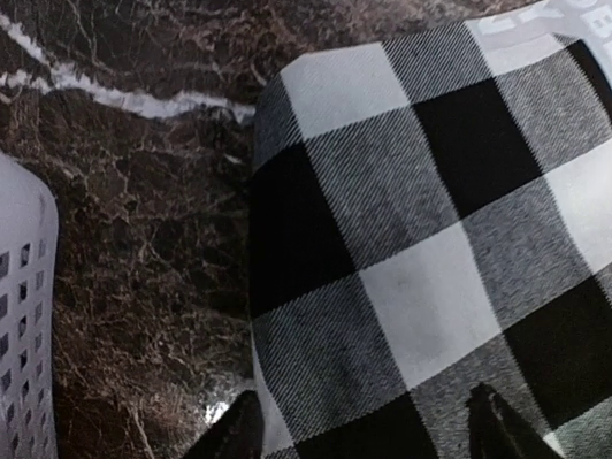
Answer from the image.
Q1. the move, not forward, that aims the claw at the cloth at (495, 212)? In inches, please.
A1. Right: 1.6 inches and up: 1.4 inches.

Q2. Along the approach axis only, how far from the fingertips to the cloth at (495, 212)? In inches, please.
A2. Roughly 1.7 inches.

